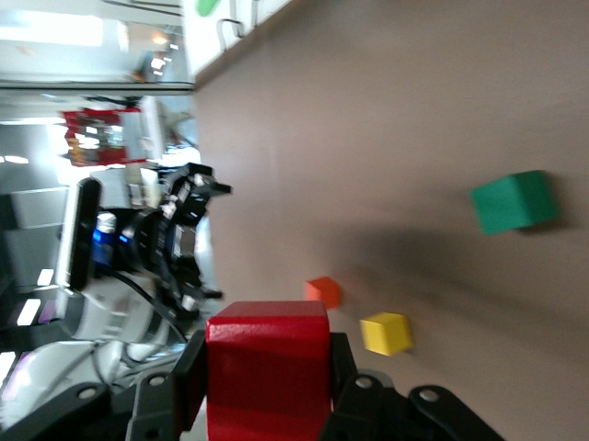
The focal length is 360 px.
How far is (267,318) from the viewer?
142 mm

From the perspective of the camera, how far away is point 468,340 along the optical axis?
458 mm

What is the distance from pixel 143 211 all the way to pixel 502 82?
1.337 feet

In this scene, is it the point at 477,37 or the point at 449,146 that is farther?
the point at 449,146

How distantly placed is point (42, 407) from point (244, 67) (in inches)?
38.73

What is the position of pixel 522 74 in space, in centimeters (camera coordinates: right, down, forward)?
(22.4, -14.7, 35.1)

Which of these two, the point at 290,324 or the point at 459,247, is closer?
the point at 290,324

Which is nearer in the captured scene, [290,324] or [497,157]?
[290,324]

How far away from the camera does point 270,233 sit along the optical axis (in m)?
0.98

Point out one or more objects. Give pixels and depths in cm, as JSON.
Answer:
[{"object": "red block", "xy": [268, 367], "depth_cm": 13.9}, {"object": "orange cube", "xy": [323, 293], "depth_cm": 69.5}, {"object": "yellow cube", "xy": [386, 333], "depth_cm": 54.3}]

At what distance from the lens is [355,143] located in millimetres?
598

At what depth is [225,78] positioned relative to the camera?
110.6 cm

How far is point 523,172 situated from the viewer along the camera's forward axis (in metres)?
0.36

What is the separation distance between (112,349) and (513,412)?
0.48m

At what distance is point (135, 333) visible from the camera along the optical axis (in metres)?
0.37

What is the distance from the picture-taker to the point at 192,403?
0.412 feet

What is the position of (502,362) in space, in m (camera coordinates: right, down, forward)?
(0.245, 0.168, 0.420)

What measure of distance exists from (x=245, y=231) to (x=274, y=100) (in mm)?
478
